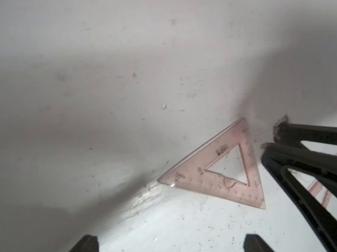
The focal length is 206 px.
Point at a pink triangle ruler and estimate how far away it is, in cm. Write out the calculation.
Pixel: (214, 187)
Edges: (210, 195), (228, 126)
Size in pixels = √((228 − 210)² + (195 − 126)²) = 71 px
Physical size ≈ 5.0 cm
Distance = focal length × physical size ÷ size in pixels = 206 × 5.0 ÷ 71 = 14.5 cm
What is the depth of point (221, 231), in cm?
16.1
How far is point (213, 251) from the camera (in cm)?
15.8
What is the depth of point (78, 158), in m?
0.101
